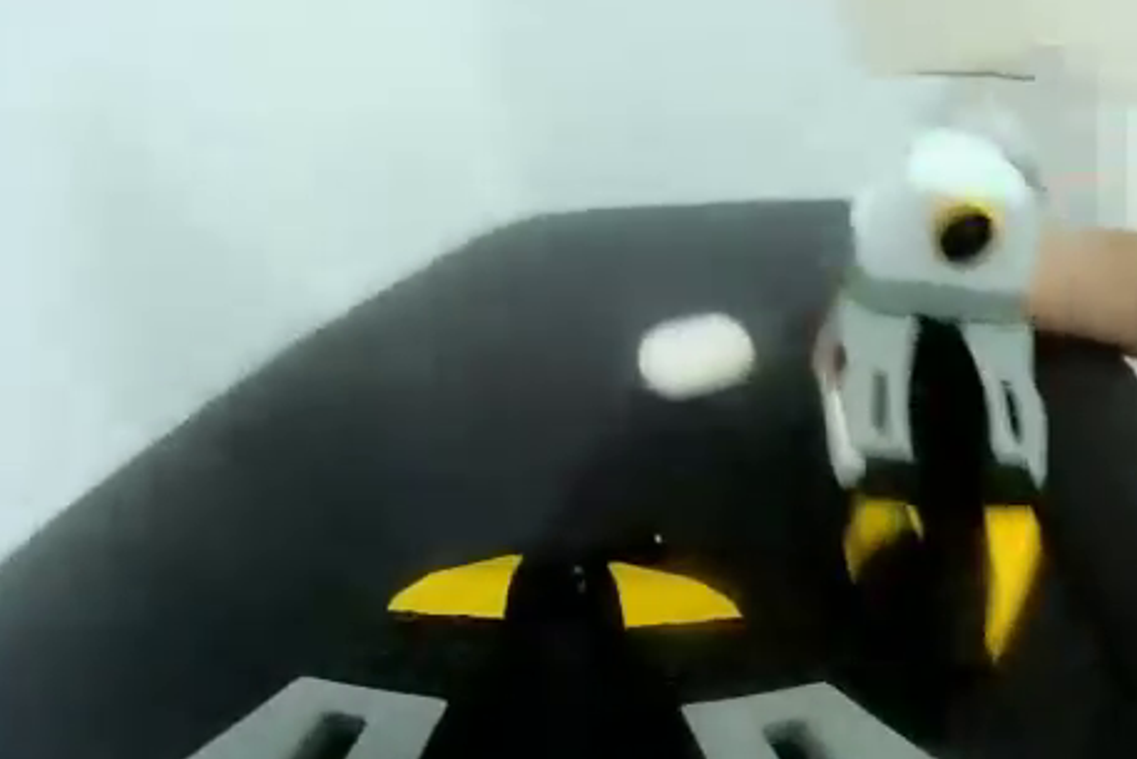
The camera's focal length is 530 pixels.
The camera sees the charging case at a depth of 27.0 centimetres.
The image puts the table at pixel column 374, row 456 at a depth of 28.5 centimetres.
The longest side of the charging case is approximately 6.4 centimetres.
